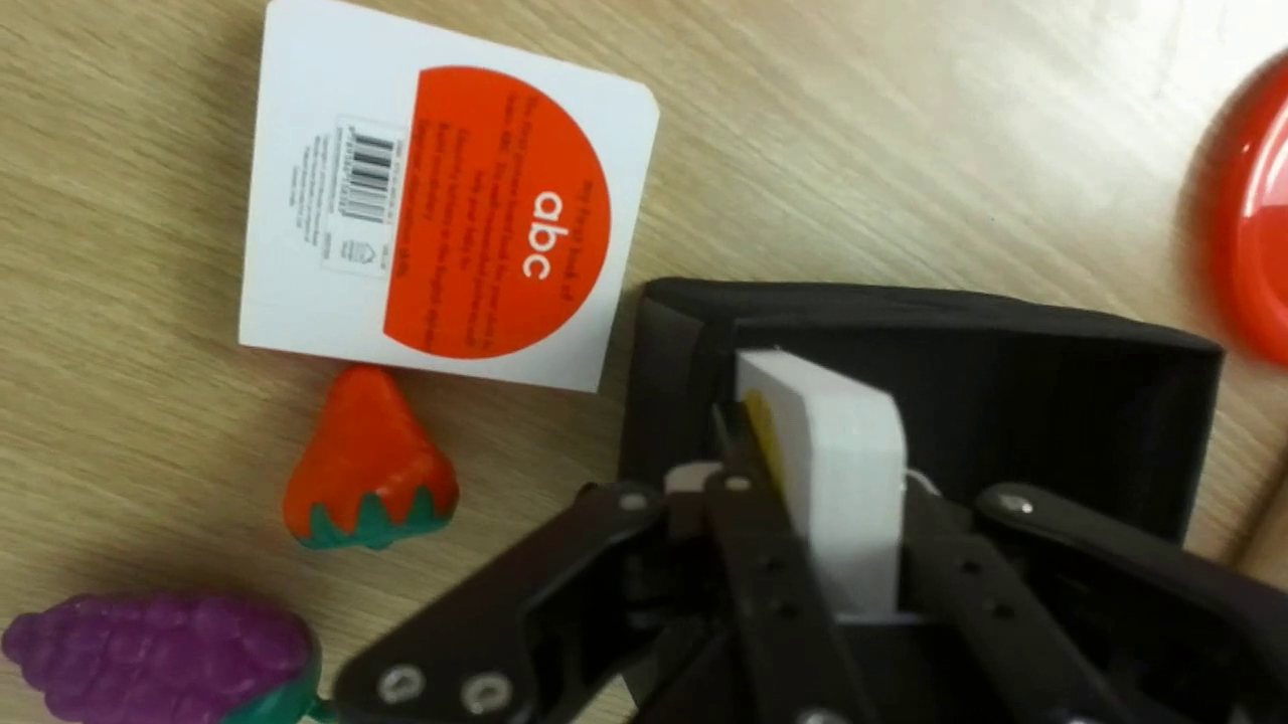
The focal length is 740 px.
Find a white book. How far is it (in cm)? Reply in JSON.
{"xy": [494, 212], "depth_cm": 20.1}
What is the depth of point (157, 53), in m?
0.186
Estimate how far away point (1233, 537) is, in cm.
34.2
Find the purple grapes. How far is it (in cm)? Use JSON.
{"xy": [166, 653], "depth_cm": 19.2}
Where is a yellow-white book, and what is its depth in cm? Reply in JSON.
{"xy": [859, 432], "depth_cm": 11.2}
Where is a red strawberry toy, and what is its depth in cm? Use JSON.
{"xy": [366, 462], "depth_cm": 18.8}
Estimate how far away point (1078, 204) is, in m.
0.272
